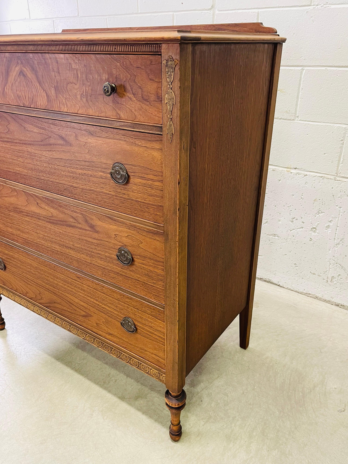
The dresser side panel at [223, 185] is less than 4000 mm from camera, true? yes
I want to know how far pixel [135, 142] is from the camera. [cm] 157.5 cm
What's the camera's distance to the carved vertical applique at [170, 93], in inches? 57.6 in
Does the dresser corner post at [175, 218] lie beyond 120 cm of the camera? yes
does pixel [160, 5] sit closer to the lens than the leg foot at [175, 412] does no
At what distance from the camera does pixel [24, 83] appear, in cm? 174.1 cm
